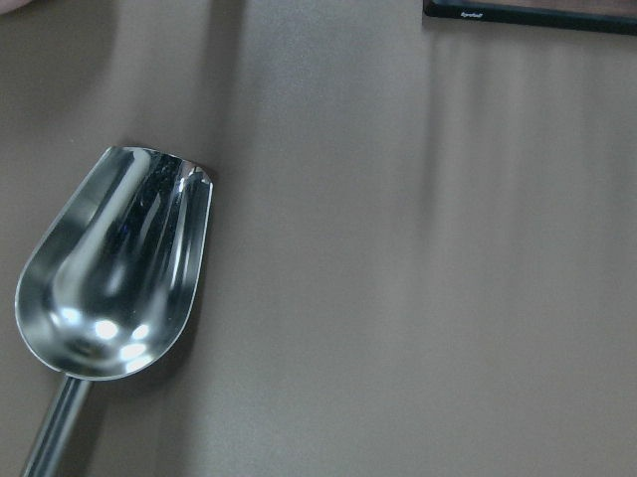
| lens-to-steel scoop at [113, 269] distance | 28.5 centimetres |
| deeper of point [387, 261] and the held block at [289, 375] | Held block not visible |
